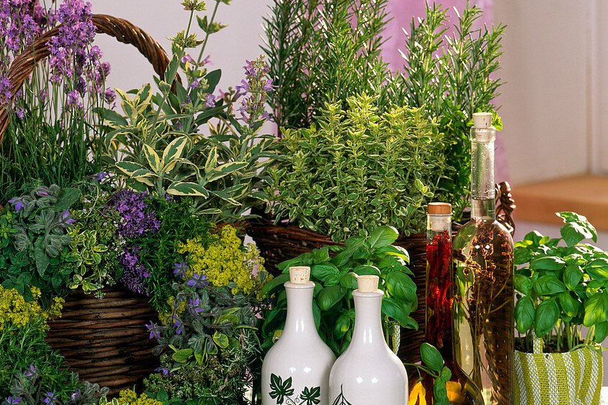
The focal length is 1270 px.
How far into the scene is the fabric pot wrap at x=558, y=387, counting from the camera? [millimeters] 1457 millimeters
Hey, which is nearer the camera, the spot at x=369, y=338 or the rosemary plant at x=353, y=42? The spot at x=369, y=338
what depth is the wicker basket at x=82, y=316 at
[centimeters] 137.2 centimeters
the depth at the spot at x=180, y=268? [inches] 53.8 inches
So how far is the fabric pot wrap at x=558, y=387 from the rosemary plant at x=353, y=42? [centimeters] 48.5 centimeters
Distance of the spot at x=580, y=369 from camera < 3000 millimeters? Yep
